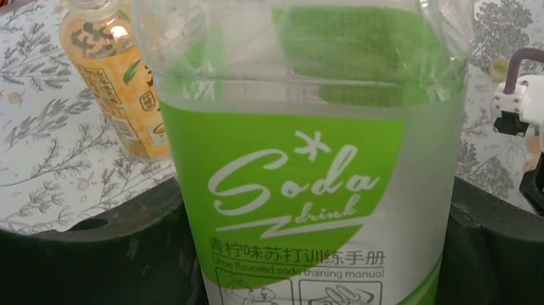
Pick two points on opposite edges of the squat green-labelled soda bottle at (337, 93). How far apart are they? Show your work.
Actual size: about 5.2 cm
Endpoints: (158, 93), (465, 93)
Size in the image = 465 - 158 = 307 px
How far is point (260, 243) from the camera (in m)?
0.074
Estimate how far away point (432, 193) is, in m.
0.075
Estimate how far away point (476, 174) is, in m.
0.445
